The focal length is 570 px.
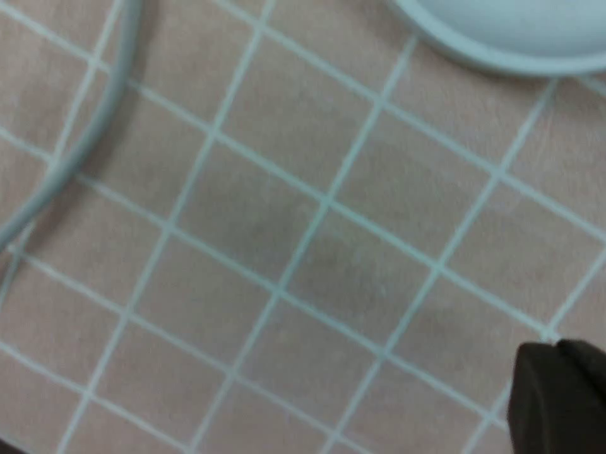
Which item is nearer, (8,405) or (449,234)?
(449,234)

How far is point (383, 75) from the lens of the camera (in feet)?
0.652

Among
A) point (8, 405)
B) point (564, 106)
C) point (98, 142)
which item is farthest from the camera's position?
point (8, 405)

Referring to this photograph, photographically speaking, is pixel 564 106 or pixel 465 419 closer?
pixel 564 106

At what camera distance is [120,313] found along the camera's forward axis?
22.9cm

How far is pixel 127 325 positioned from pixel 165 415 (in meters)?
0.041

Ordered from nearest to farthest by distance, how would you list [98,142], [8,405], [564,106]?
[564,106]
[98,142]
[8,405]

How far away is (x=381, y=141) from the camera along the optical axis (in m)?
0.204

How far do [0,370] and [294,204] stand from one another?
13.8 centimetres

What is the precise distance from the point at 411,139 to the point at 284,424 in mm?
124

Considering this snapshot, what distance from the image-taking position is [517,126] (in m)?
0.197

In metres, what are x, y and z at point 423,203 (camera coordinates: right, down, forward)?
(0.044, -0.008, 0.207)

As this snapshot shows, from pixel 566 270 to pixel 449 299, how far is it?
0.044m

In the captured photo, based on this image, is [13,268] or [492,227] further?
[13,268]

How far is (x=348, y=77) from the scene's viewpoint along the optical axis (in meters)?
0.200

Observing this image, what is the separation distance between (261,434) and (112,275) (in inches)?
3.41

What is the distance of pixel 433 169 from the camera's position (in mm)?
204

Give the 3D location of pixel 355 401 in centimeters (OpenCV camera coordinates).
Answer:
(2.1, 7.0, 22.6)

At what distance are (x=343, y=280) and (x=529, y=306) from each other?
70 mm

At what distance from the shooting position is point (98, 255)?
0.225m

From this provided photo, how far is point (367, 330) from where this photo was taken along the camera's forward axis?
0.719 ft

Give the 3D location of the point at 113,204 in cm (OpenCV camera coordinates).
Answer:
(-7.0, -0.8, 22.0)

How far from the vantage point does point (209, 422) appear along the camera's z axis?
0.772 feet
